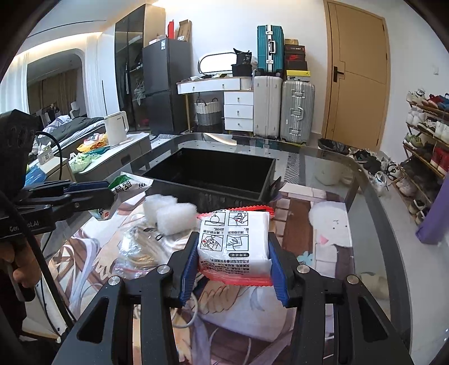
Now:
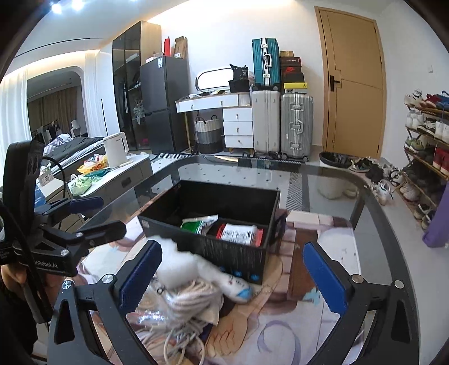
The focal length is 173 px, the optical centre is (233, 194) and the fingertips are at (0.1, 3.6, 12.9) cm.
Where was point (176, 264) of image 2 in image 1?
[175, 210]
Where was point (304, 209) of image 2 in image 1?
[299, 184]
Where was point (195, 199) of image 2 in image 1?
[195, 166]
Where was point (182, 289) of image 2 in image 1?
[180, 236]
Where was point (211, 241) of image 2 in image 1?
[209, 196]
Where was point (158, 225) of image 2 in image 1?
[161, 182]
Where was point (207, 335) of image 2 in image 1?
[201, 290]
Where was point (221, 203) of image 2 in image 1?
[219, 170]
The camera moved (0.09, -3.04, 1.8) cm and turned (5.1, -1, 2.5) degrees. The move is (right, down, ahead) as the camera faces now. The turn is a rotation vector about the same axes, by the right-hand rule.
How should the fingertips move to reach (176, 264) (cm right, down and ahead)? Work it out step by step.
In image 1: (175, 210)
Lens distortion: too large to triangulate
Estimated depth: about 14.1 cm
Right of the camera: about -5.1 cm
Down from the camera: about 6.3 cm
Offset = (right, down, depth) - fingertips = (-5.1, 6.3, 14.1) - (0.1, 3.6, 12.9) = (-5.2, 2.7, 1.2) cm
Would closing now pinch that exact spot? no
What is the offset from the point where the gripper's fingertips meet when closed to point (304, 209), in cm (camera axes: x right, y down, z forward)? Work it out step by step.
In image 1: (299, 184)
Lens distortion: too large to triangulate
Estimated depth: about 33.9 cm
Right of the camera: about 15.0 cm
Down from the camera: about 3.1 cm
Offset = (right, down, depth) - fingertips = (15.0, 3.1, 33.9) - (0.1, 3.6, 12.9) = (14.9, -0.5, 21.0) cm
Would closing now pinch that exact spot? no
